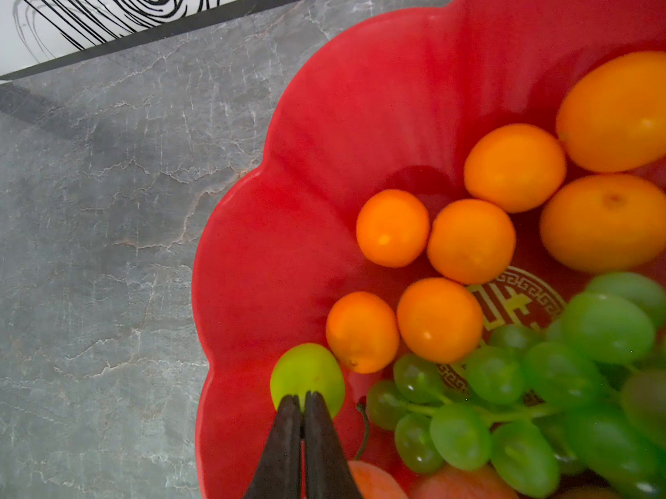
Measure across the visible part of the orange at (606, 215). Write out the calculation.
Actual size ≈ 3.0 cm
Endpoints: (601, 175), (614, 270)
Apparent size = √((614 - 601)² + (270 - 175)²) = 96 px
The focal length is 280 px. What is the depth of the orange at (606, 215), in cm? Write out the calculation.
Depth = focal length × actual size / apparent size = 280 × 3.0 / 96 = 8.8 cm
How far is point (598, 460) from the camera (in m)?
0.081
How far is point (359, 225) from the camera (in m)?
0.131
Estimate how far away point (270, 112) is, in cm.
19.2
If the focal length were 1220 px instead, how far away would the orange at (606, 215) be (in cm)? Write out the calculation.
Depth = focal length × actual size / apparent size = 1220 × 3.0 / 96 = 38.1 cm
